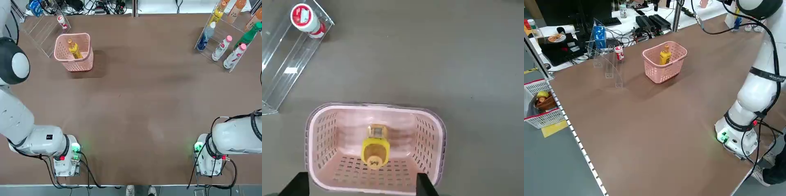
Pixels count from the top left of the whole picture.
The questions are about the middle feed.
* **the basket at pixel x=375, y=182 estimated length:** 30.0 centimeters
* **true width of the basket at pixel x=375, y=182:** 20.2 centimeters
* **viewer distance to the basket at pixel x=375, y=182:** 44.5 centimeters
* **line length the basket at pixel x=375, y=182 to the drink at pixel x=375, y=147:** 11.8 centimeters
